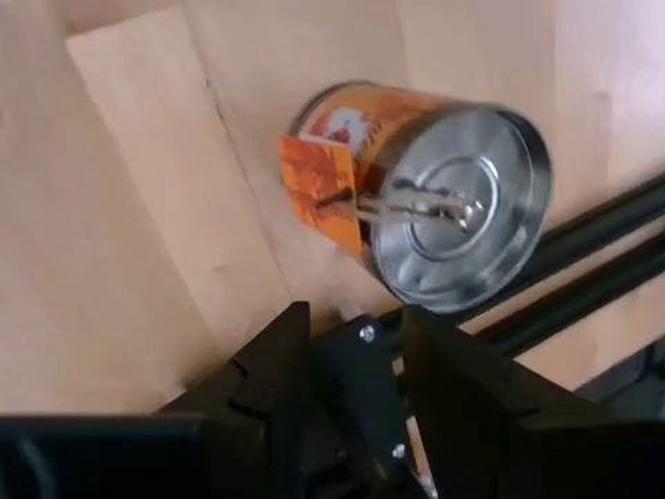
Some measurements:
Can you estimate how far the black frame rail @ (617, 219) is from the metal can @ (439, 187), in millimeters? It's about 229mm.
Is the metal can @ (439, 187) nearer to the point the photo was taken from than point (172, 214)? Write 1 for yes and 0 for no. 1
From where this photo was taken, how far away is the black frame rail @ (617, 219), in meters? 0.315m, roughly.
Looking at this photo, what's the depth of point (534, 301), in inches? Somewhere near 13.0in.
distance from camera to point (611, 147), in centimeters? The depth is 30.4cm.
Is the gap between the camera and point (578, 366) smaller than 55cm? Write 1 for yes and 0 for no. 1
